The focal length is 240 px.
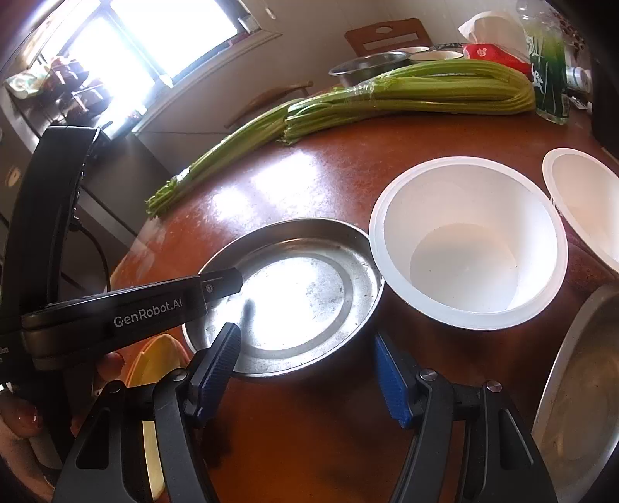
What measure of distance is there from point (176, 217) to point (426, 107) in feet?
1.512

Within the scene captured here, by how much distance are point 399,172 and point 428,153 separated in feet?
0.151

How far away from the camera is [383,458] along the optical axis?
9.5 cm

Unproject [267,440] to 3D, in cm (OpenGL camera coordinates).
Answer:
(-2.6, -11.8, -12.7)

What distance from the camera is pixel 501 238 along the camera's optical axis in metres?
0.117

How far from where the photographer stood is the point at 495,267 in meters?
0.118

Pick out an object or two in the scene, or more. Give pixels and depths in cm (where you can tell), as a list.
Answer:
- steel plate (294, 298): 15.9 cm
- blown-out window (154, 50)

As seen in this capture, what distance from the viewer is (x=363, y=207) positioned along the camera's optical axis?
20.5 cm

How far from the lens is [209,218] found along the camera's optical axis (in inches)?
13.00

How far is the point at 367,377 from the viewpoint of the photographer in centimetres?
12.7

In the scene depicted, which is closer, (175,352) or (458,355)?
(458,355)

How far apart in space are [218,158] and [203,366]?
431 mm

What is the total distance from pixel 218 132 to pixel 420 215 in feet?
4.176

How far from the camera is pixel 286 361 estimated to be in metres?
0.126

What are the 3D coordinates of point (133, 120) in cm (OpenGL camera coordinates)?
(-76.0, 63.7, -70.1)

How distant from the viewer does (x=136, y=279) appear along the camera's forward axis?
358 millimetres

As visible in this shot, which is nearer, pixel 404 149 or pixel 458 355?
pixel 458 355

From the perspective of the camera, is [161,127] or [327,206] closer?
[327,206]
